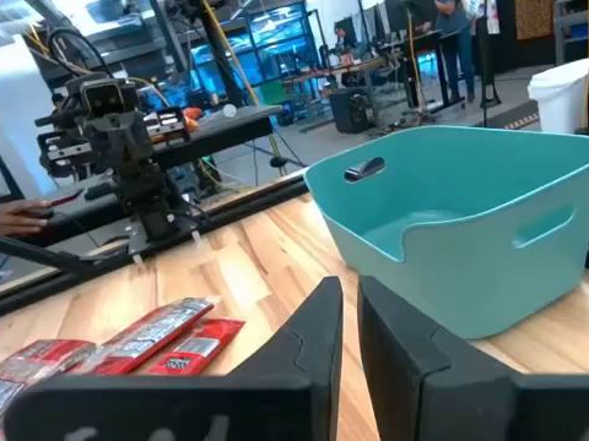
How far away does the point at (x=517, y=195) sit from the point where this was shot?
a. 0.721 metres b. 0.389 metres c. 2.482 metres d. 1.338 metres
b. 0.389 metres
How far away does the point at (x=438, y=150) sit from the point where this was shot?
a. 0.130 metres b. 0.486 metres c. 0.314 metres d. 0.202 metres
b. 0.486 metres
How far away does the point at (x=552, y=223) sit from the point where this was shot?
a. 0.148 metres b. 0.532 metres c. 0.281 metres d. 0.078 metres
c. 0.281 metres
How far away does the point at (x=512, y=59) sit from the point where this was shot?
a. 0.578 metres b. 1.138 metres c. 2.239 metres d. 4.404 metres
d. 4.404 metres
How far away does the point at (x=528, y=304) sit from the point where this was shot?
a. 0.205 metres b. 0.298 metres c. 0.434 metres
b. 0.298 metres
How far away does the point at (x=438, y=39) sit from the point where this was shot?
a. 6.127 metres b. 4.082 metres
b. 4.082 metres
